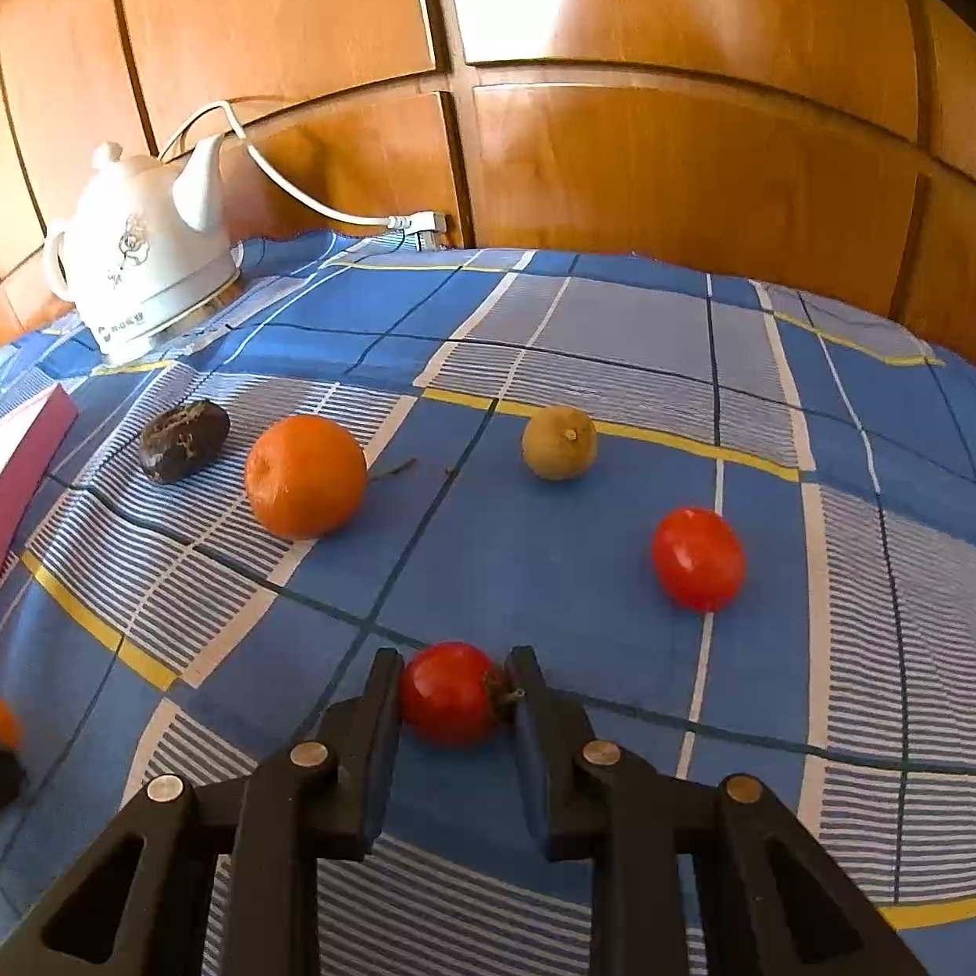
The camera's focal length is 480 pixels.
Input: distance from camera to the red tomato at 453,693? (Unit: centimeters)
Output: 10.2cm
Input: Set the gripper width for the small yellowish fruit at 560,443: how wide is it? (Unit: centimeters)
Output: 2.6cm
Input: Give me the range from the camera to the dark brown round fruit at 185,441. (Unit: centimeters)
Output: 17.3cm
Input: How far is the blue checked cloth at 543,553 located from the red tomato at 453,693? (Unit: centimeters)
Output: 6.0cm
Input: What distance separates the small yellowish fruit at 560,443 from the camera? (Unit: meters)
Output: 0.152m
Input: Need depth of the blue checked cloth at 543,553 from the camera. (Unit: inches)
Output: 5.8in
